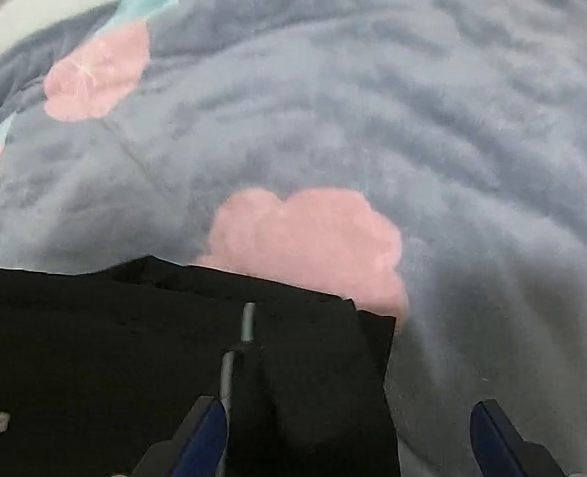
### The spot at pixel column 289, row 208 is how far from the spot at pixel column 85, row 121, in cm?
32.3

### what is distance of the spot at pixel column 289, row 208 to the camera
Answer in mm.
262

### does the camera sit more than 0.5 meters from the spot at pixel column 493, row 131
No

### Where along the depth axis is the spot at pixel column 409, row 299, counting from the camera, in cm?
20.4

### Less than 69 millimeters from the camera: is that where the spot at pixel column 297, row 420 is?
No

